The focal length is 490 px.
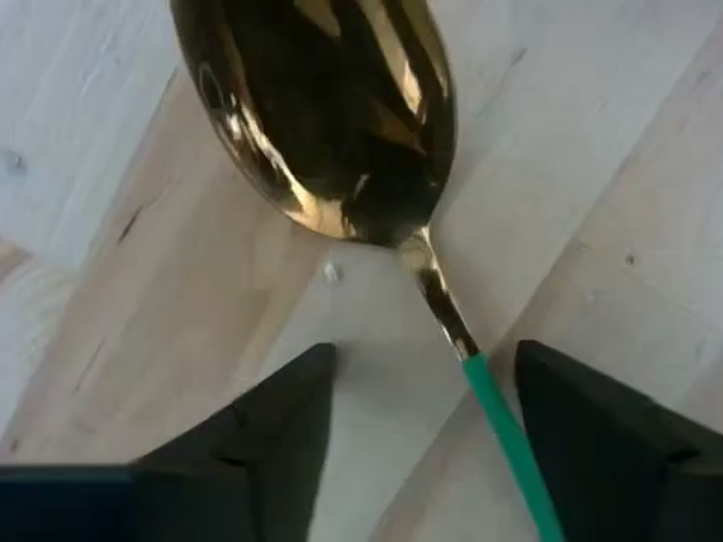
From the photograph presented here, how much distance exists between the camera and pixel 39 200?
0.102 metres

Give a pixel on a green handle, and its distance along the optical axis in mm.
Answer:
[508,437], 109 mm

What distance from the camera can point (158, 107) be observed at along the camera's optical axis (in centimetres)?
9.8

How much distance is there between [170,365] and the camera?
11.1 centimetres

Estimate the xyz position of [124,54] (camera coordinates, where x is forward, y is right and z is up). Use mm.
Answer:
(96, -46, 42)

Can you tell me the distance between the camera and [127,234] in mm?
104

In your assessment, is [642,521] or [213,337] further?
[213,337]

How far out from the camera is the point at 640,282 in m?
0.106

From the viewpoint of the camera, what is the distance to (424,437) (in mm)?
115

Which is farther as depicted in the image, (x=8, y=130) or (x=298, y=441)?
(x=8, y=130)

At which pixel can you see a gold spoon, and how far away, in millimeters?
(326,122), 83 millimeters

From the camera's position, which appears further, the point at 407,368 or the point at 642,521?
the point at 407,368

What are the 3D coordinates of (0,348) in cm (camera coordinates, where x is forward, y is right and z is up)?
(11.0, -7.9, -1.7)

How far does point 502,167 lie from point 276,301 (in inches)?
2.20

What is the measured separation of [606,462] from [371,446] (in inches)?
2.31

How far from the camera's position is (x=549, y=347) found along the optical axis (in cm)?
10.0

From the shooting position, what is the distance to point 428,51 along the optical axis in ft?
0.276

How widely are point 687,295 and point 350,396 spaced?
8.0 centimetres

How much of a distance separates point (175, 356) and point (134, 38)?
0.065 m
